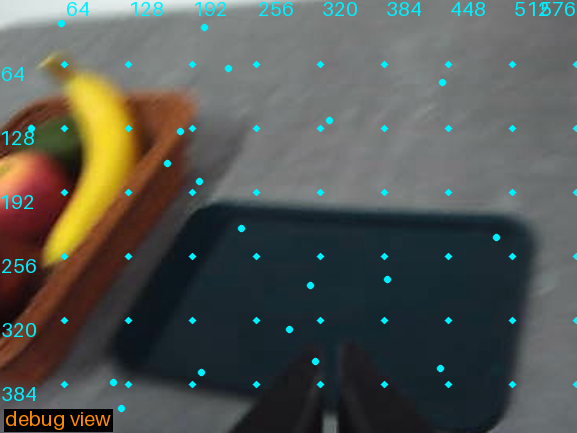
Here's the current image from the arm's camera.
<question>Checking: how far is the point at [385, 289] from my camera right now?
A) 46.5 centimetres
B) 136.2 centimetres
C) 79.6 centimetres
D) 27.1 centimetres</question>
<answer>A) 46.5 centimetres</answer>
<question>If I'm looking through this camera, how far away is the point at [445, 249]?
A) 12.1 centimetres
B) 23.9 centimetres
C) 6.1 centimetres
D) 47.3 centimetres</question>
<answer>D) 47.3 centimetres</answer>
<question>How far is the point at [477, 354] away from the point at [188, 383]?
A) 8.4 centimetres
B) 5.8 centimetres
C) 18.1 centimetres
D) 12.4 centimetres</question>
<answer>C) 18.1 centimetres</answer>
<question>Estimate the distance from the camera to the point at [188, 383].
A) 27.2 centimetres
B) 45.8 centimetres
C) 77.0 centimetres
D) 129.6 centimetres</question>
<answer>B) 45.8 centimetres</answer>
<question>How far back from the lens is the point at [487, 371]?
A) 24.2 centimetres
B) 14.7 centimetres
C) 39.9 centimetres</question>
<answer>C) 39.9 centimetres</answer>
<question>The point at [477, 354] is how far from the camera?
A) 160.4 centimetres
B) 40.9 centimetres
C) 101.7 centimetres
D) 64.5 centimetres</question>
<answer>B) 40.9 centimetres</answer>
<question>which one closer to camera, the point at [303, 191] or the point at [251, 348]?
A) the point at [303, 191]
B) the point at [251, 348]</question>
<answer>B) the point at [251, 348]</answer>
